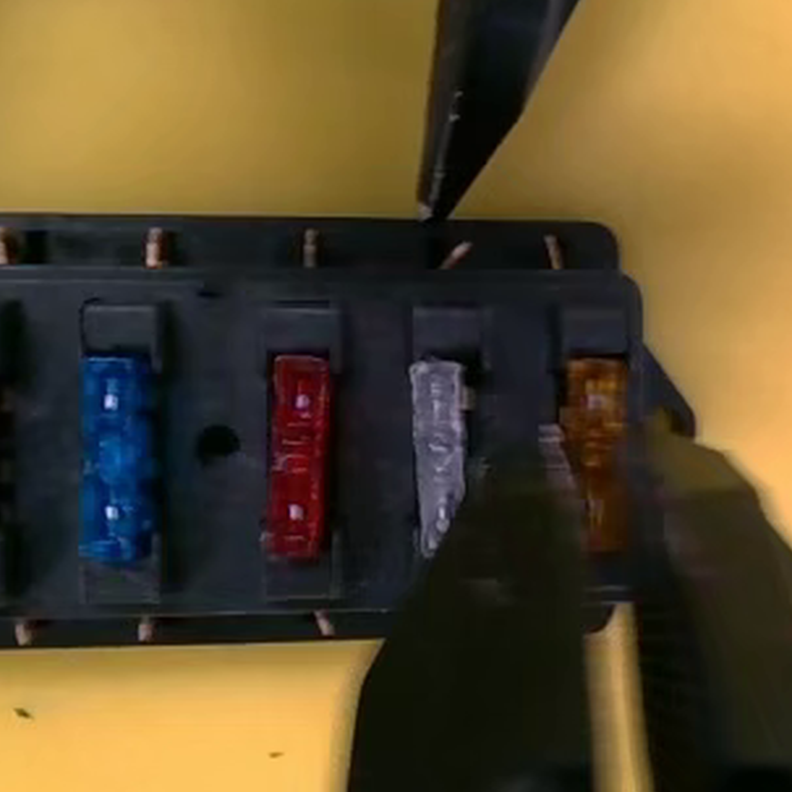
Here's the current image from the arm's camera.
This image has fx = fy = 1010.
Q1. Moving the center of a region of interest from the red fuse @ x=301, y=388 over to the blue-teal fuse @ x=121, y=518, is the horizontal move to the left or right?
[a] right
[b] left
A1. [b] left

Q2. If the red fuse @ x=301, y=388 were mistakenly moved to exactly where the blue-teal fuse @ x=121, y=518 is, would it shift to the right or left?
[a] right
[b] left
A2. [b] left

